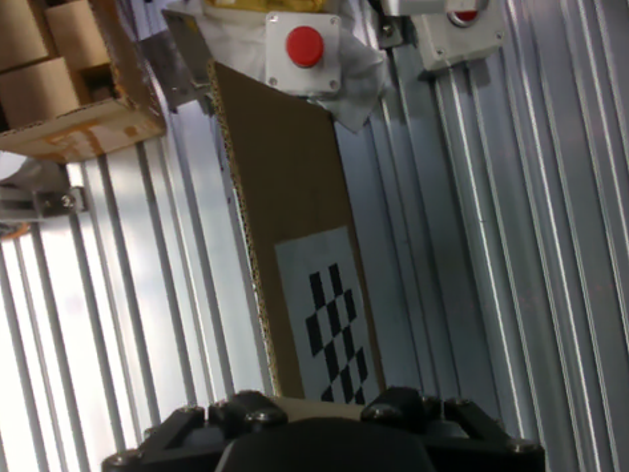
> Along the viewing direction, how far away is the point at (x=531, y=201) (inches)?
About 25.9 inches from the camera.
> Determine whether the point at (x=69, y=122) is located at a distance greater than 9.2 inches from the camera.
yes
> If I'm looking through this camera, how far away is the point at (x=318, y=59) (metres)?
About 0.547 metres from the camera.
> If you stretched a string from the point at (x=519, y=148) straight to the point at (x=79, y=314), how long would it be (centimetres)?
Close to 50.1 centimetres.
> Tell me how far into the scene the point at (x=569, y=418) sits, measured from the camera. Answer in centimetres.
Close to 66.3 centimetres.
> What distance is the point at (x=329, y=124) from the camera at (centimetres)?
I'd estimate 63.6 centimetres.
